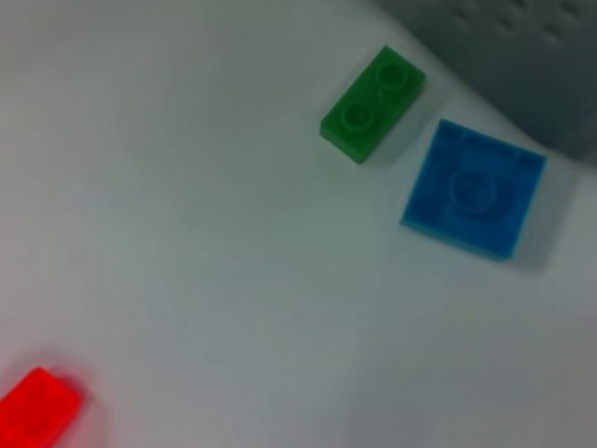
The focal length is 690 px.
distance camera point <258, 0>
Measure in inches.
9
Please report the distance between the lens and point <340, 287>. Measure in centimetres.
20
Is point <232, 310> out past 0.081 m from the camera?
yep
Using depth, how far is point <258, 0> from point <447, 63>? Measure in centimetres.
6
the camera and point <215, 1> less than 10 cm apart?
nope
